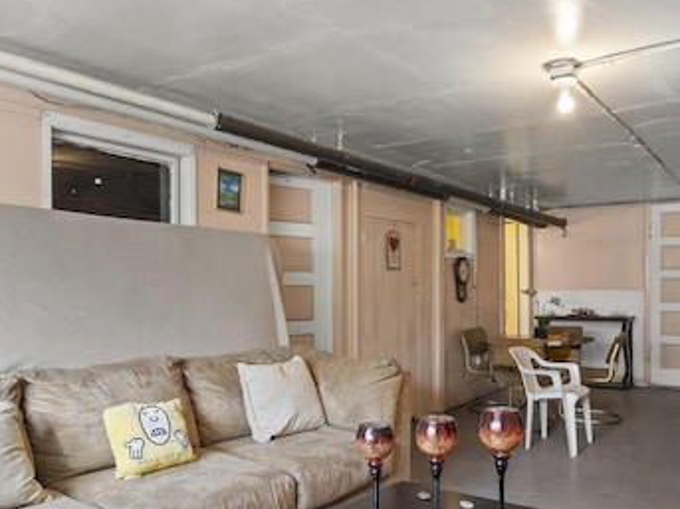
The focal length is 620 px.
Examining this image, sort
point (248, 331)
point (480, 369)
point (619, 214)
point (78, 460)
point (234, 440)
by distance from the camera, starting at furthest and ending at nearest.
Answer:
point (619, 214)
point (480, 369)
point (248, 331)
point (234, 440)
point (78, 460)

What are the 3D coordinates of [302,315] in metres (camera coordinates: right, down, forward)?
(-0.27, 0.47, 4.68)

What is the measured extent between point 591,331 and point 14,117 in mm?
6800

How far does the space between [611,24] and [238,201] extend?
2497 millimetres

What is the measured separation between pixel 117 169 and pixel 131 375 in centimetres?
139

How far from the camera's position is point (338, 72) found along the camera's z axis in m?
3.24

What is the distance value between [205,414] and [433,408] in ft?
11.1

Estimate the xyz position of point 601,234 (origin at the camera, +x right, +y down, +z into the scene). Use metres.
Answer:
(3.37, -0.25, 7.78)

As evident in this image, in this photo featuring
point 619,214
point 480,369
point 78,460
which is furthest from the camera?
point 619,214

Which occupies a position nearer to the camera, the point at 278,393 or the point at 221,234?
the point at 278,393

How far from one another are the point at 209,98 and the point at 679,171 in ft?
14.0

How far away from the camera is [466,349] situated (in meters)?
6.05

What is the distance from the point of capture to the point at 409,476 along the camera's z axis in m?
3.41

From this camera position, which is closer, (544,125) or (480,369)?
(544,125)

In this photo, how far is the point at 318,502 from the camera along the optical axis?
8.54 ft

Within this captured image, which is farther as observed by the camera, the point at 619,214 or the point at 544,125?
the point at 619,214

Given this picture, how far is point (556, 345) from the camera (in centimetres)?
586

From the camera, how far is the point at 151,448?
2.54 meters

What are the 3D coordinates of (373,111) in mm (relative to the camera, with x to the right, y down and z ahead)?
(220, -862, 3907)

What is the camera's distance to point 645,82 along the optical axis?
10.8 feet

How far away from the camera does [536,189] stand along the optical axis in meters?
6.73

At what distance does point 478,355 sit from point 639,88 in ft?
11.4

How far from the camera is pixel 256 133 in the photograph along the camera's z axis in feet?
12.4
